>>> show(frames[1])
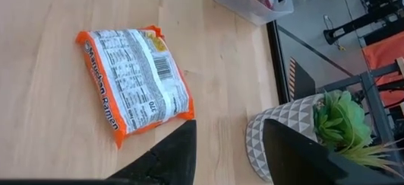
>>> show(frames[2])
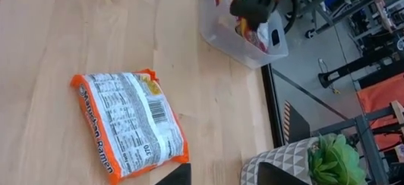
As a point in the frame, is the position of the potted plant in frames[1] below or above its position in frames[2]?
above
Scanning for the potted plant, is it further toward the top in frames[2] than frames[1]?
no
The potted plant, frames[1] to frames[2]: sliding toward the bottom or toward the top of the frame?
toward the bottom
